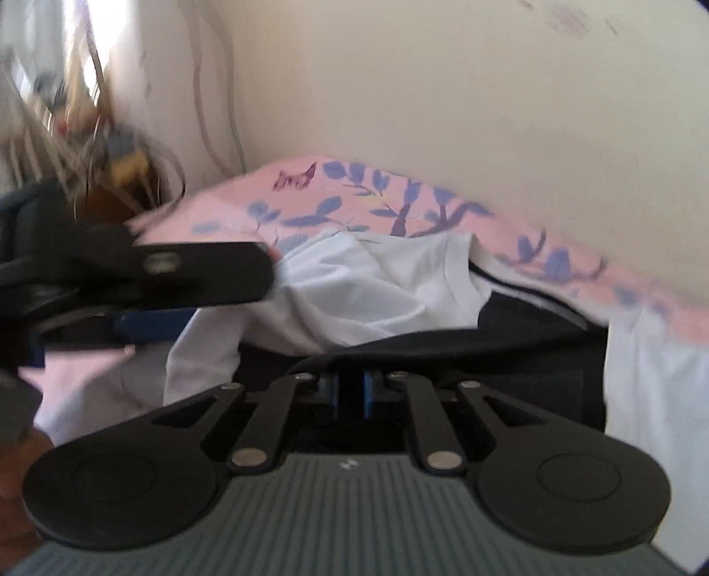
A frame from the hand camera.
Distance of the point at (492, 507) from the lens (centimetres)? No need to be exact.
4

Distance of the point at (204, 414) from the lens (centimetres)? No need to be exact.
7

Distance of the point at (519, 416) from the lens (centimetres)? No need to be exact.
7

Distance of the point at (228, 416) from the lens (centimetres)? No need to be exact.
7

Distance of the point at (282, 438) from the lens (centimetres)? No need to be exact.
6

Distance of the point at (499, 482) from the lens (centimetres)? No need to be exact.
5

